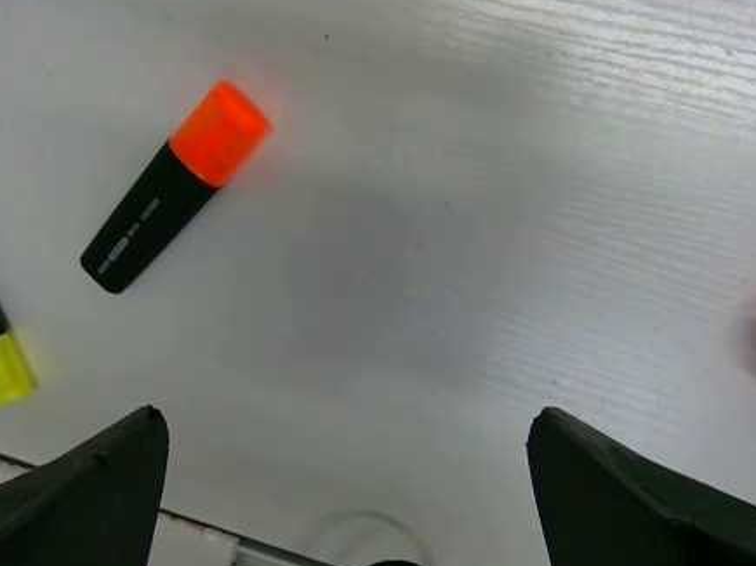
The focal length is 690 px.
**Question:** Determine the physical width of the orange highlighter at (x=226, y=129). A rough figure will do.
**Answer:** 3 cm

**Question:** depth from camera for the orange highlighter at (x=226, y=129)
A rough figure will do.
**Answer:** 26 cm

